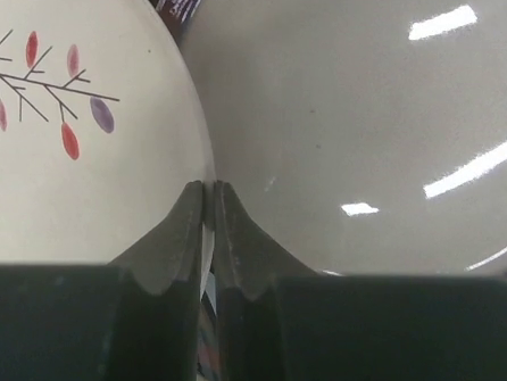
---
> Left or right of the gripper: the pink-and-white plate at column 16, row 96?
left
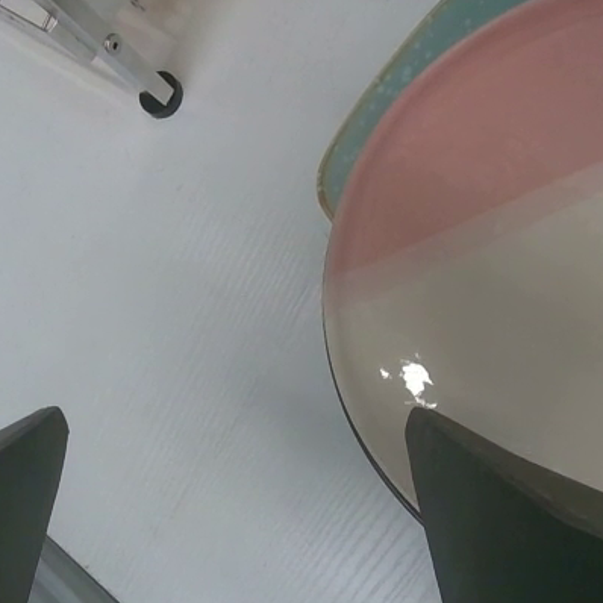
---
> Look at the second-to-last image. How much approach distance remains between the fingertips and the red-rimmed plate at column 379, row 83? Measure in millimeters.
about 53 mm
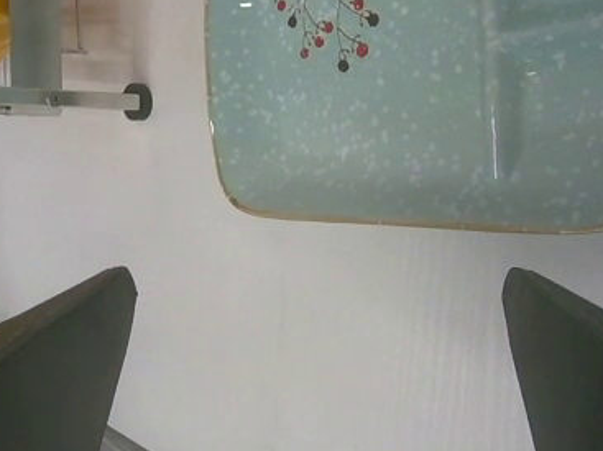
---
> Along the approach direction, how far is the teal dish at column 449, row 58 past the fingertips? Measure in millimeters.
about 125 mm
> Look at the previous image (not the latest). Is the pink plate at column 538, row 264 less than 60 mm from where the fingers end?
no
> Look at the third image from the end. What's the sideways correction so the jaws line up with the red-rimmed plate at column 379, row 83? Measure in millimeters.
right: 70 mm
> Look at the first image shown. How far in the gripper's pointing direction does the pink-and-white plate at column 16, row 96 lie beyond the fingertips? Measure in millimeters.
about 62 mm
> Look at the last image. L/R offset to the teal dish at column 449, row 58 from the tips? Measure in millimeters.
right: 52 mm
